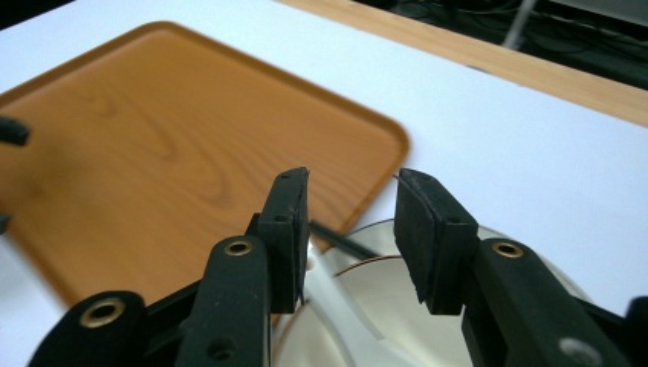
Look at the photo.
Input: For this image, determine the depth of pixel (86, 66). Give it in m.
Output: 0.379 m
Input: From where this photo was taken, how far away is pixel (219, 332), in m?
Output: 0.049 m
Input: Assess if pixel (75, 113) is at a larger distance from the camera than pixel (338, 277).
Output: yes
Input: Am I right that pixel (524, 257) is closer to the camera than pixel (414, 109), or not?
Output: yes
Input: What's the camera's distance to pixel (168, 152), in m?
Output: 0.297 m
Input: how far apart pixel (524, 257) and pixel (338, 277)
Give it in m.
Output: 0.095 m
